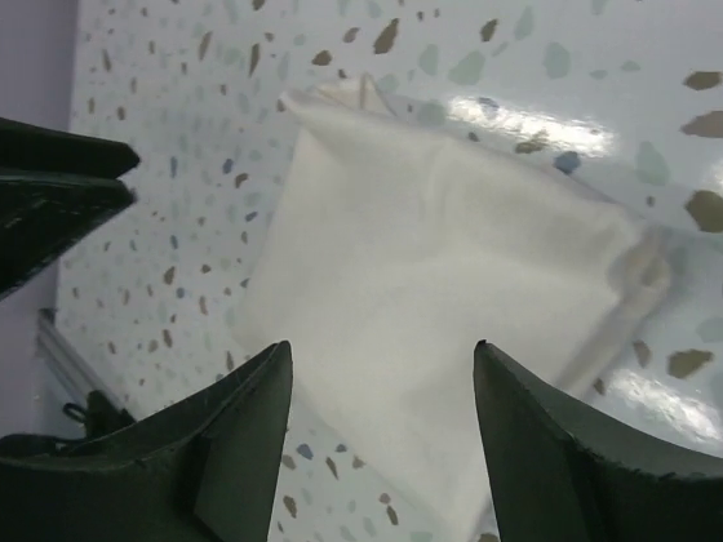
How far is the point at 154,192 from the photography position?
53.7 centimetres

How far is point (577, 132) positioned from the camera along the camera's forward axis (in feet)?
0.843

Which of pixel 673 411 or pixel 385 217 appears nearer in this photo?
pixel 673 411

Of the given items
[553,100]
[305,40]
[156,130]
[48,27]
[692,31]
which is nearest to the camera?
[692,31]

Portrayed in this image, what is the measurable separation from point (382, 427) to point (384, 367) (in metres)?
0.038

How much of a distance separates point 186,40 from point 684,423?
0.493 m

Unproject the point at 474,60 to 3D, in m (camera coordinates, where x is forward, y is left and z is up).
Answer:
(0.293, -0.065, 0.121)

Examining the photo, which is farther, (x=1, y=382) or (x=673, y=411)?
(x=1, y=382)

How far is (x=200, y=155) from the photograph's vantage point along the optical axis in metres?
0.477

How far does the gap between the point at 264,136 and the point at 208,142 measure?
79 millimetres

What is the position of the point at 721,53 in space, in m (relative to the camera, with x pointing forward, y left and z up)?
(0.216, -0.157, 0.095)

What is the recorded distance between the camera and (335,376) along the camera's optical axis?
0.342 m

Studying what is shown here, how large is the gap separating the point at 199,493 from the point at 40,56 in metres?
0.734

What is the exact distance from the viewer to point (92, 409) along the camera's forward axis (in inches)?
25.08

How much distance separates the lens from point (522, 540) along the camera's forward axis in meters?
0.094

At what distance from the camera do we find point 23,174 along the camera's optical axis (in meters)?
0.237

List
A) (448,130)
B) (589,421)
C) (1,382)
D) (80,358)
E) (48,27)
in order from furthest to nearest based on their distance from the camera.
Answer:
1. (1,382)
2. (80,358)
3. (48,27)
4. (448,130)
5. (589,421)

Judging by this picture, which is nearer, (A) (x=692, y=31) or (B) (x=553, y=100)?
(A) (x=692, y=31)

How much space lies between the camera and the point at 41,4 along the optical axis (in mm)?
626

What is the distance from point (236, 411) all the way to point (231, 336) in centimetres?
37.5

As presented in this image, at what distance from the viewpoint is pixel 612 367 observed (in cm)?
25.1

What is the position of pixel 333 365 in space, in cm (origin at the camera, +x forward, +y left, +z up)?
(34.4, 1.9, -6.5)

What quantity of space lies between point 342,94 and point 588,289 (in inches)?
8.44
